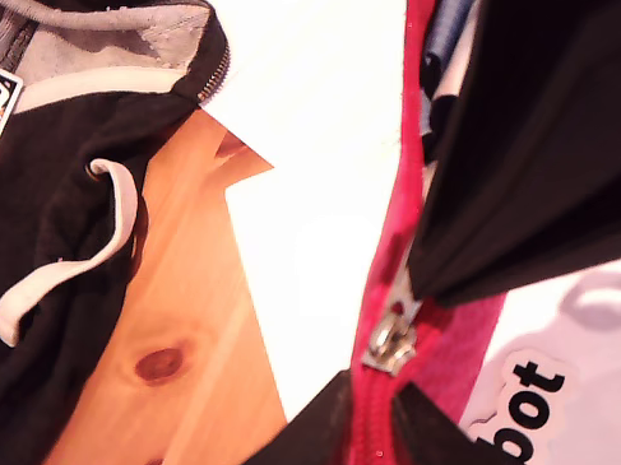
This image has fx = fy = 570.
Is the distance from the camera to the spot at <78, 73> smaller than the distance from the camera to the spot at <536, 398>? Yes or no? no
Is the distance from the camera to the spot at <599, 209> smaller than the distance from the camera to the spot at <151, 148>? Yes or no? yes
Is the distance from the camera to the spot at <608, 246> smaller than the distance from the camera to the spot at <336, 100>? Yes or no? yes
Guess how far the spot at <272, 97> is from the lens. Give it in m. approx. 0.316 m
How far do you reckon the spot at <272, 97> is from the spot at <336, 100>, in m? approx. 0.036 m
